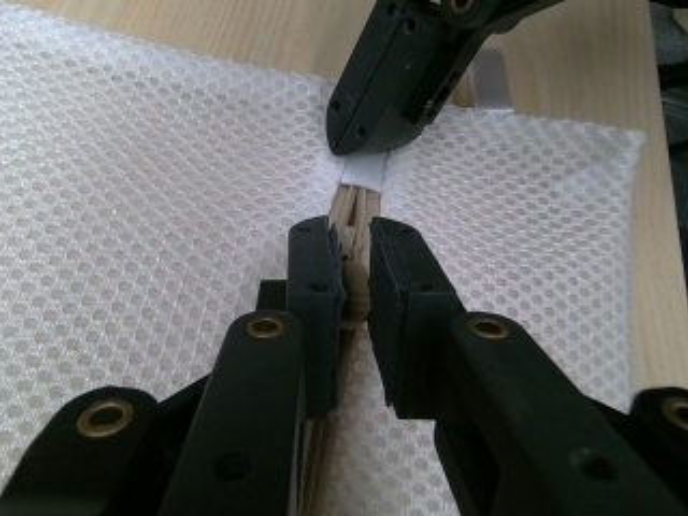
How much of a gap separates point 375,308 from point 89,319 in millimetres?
68

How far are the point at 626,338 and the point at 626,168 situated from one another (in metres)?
0.051

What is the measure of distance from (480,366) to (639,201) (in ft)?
0.407

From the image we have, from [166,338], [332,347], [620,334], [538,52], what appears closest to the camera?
[332,347]

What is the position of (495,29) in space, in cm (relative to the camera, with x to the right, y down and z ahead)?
(3.2, -4.9, 10.0)

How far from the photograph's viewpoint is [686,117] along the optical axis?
39.39 inches

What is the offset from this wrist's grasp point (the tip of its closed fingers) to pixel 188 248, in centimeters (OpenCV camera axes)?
(-4.4, -0.5, 0.7)

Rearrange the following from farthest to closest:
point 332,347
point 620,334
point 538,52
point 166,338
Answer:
point 538,52
point 620,334
point 166,338
point 332,347

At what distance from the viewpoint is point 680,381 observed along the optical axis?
134 millimetres

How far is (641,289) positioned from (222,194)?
12.6 centimetres

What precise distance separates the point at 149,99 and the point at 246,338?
9.7 centimetres

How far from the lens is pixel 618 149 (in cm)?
14.4

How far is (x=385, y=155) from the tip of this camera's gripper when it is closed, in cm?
4.4

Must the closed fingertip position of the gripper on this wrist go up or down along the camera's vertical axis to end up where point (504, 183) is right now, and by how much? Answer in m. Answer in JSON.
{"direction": "up", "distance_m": 0.025}

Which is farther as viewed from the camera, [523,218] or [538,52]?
[538,52]

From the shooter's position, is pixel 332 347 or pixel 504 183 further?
pixel 504 183

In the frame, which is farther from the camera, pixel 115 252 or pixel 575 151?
pixel 575 151

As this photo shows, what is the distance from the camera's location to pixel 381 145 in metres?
0.128

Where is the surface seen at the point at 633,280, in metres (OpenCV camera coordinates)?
(0.086, 0.007, 0.143)

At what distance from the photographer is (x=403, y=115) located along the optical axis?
120 mm

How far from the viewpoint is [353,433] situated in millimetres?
110

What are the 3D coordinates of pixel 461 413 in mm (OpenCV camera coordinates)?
(18, 24, 73)

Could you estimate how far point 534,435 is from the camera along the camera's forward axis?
54mm

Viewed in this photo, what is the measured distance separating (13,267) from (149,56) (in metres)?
0.073

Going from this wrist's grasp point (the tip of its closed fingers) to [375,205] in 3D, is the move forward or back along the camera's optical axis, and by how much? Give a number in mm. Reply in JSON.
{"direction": "forward", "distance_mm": 21}

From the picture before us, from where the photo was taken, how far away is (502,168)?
5.82 inches

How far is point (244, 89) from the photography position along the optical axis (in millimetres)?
141
